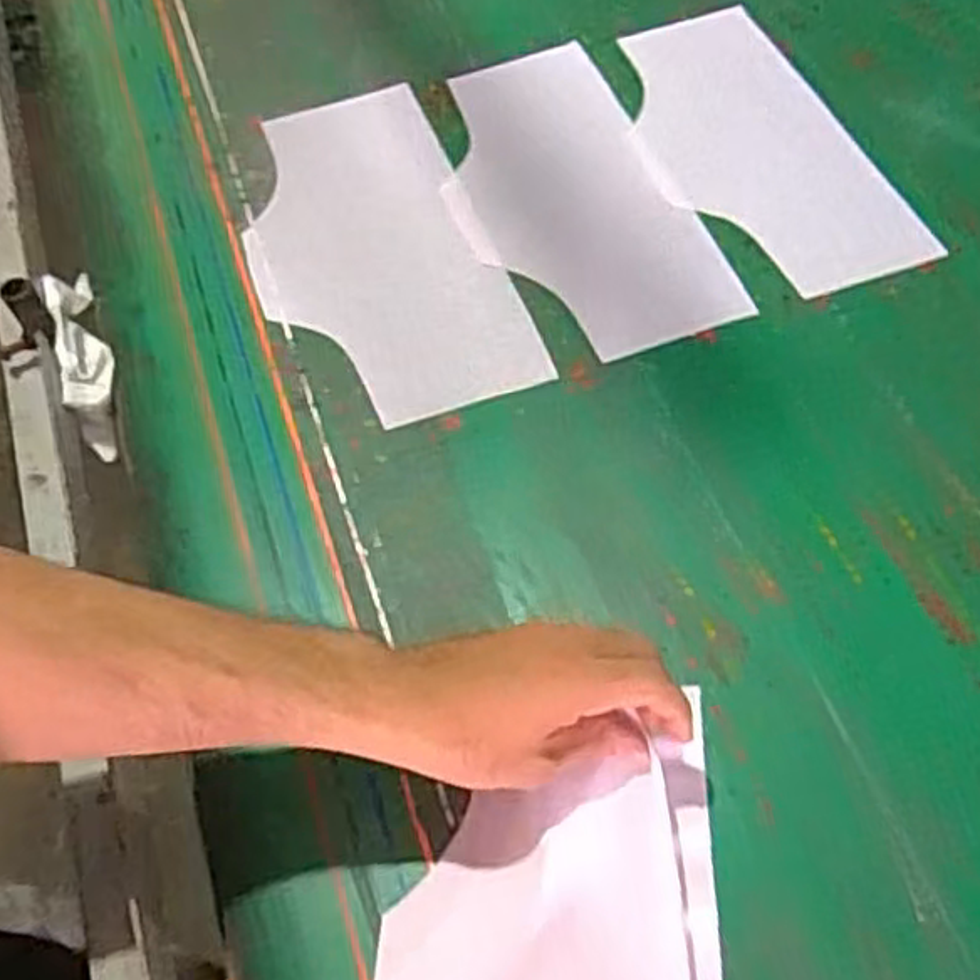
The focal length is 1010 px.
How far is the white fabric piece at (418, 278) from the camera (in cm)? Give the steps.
Endpoints: (294, 112), (451, 411)
True span ~ 25.0 cm
Span in the image = sqrt((451 - 294)**2 + (411 - 112)**2) = 338 px
Distance = focal length * true span / span in the image = 1010 * 25.0 / 338 = 74.7 cm
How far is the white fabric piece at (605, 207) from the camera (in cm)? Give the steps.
Endpoints: (475, 71), (663, 343)
True span ~ 25.4 cm
Span in the image = sqrt((663 - 475)**2 + (343 - 71)**2) = 331 px
Distance = focal length * true span / span in the image = 1010 * 25.4 / 331 = 77.5 cm
